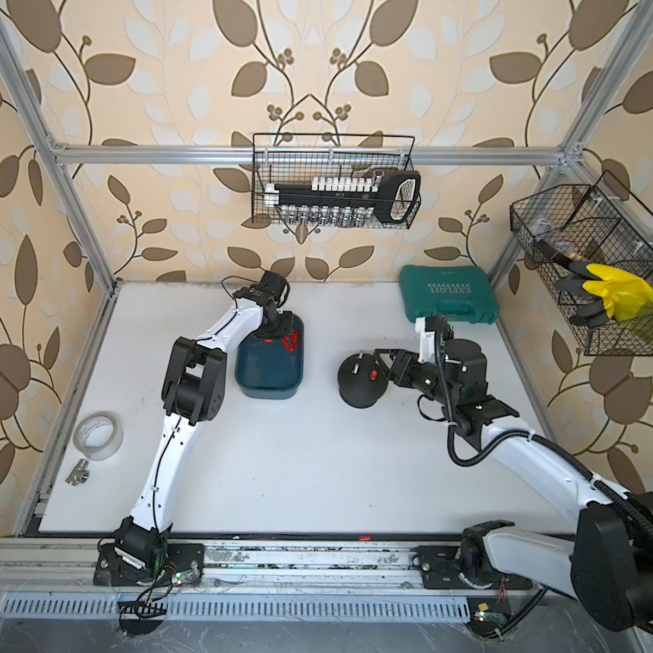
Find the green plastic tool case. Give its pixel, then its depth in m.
(460, 293), 1.137 m
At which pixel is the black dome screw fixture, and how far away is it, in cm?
(357, 380), 90.3 cm
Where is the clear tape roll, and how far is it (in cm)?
(99, 435), 92.4 cm
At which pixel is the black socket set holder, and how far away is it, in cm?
(347, 200), 86.0 cm
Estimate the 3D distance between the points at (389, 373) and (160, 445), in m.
0.44
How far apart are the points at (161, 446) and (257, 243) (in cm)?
66.4
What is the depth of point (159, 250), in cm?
115.9
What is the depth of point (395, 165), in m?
0.94
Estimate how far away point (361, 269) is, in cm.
124.1
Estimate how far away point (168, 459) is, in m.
0.67
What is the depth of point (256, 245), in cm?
116.2
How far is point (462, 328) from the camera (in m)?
1.12
